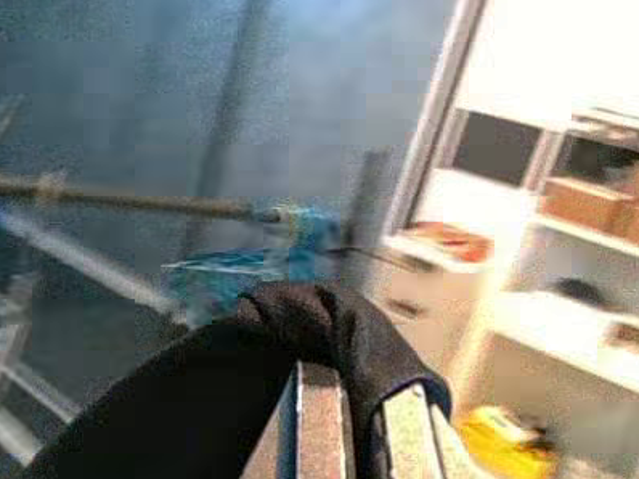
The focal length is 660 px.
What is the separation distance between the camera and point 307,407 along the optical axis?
0.285 feet

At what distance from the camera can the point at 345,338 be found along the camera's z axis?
0.10 meters

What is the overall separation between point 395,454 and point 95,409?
6.7cm

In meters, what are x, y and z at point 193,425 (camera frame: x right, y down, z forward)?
(-0.022, 0.032, 0.114)

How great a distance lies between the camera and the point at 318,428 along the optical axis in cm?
8.3

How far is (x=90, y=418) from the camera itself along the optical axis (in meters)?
0.12

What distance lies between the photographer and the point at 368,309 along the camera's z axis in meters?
0.11

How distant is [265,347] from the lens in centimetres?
11.2

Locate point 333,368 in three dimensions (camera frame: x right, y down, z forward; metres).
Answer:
(0.002, 0.020, 0.100)

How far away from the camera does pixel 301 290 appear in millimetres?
115

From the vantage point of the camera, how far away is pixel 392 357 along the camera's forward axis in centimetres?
9.5

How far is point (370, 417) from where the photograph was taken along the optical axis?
0.08m

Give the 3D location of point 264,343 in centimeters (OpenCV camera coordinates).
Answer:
(-0.9, 1.8, 11.2)
